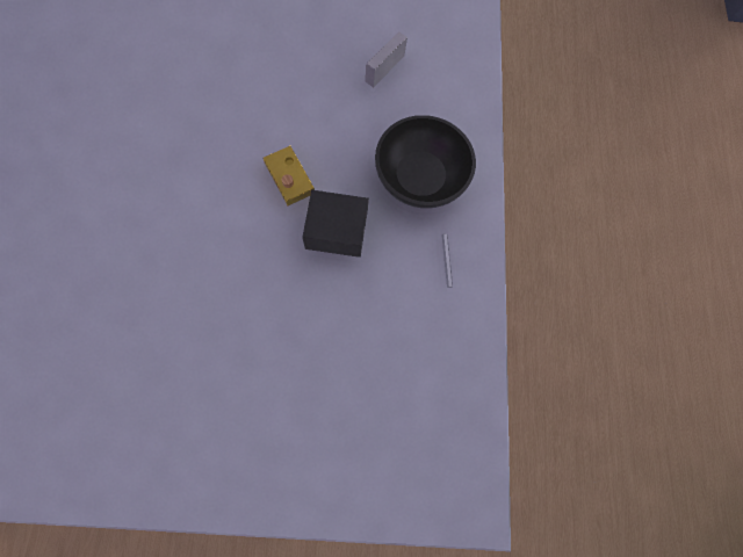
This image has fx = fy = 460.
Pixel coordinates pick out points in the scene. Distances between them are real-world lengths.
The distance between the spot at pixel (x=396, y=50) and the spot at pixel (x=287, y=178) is 21 cm.
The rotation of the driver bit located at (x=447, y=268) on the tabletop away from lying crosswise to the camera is 87 degrees.
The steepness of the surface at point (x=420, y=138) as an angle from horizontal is 41 degrees.
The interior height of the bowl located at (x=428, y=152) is 3 cm.
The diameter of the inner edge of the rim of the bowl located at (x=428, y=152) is 11 cm.
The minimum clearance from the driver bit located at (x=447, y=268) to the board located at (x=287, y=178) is 15 cm.
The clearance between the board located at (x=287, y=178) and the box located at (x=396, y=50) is 13 cm.
